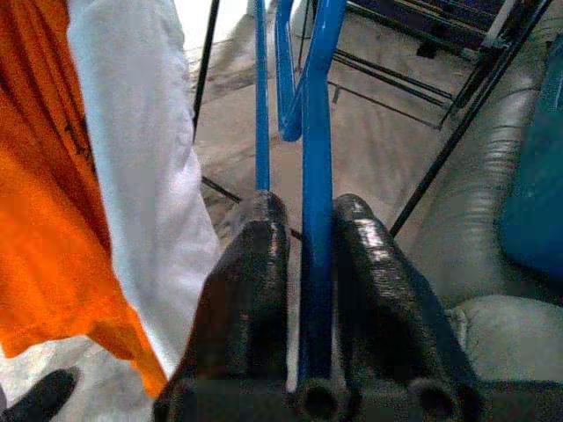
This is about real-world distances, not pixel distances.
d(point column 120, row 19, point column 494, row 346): 356 mm
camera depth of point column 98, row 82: 166 mm
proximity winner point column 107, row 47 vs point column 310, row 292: Point column 310, row 292
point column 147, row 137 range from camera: 203 mm
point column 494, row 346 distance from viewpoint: 297 mm
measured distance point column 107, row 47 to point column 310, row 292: 160 mm
